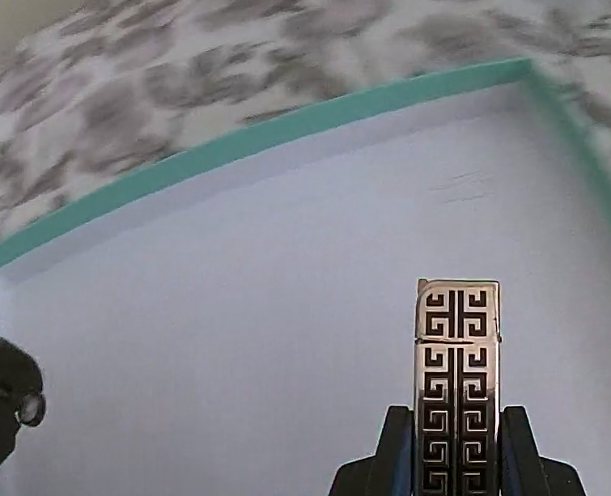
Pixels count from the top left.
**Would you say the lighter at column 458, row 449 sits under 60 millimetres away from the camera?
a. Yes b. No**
b. No

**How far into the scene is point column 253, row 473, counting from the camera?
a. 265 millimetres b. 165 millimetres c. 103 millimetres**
b. 165 millimetres

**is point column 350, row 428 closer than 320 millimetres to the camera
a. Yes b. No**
a. Yes

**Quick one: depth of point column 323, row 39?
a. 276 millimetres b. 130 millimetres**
a. 276 millimetres

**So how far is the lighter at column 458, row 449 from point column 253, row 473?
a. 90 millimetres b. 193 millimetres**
a. 90 millimetres

